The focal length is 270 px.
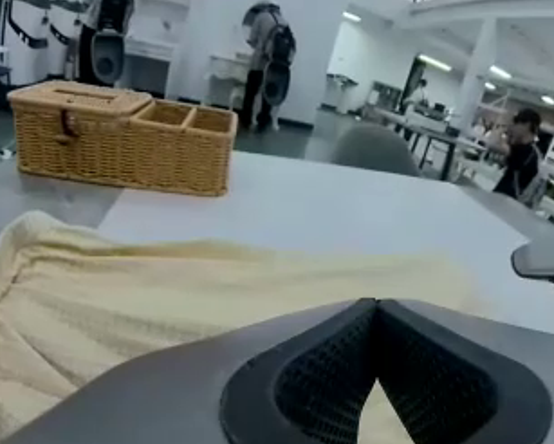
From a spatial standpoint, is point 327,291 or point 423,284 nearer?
point 327,291

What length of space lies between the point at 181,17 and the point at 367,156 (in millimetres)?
3315

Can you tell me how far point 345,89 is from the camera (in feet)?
18.620

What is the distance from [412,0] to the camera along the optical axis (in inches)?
152.22

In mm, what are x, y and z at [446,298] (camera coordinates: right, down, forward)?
(178, 93, 263)

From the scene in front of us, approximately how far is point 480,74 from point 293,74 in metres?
2.587

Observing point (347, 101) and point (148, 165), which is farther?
point (347, 101)

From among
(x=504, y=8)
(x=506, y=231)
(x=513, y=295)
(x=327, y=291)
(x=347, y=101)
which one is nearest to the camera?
(x=327, y=291)

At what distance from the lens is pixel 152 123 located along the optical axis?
32.4 centimetres

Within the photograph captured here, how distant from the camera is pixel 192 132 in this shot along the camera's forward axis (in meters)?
0.335

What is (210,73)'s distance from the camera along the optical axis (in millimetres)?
2992

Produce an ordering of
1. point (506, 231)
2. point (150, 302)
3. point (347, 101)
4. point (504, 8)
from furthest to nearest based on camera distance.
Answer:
point (347, 101), point (504, 8), point (506, 231), point (150, 302)

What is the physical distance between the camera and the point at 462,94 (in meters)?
2.786

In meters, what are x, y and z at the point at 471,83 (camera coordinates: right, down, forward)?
(2.463, -1.777, 2.613)

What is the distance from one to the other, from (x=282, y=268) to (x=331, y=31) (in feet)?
12.855

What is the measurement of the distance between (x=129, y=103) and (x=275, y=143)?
281.6 cm

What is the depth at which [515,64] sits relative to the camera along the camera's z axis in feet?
10.936

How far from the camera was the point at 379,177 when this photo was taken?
578mm

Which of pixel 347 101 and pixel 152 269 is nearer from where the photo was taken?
pixel 152 269

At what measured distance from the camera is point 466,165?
3061 mm

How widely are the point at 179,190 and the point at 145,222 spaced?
7.5 centimetres

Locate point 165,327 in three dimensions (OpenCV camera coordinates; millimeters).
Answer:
(-76, 70, 189)

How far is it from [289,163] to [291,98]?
3.409 metres
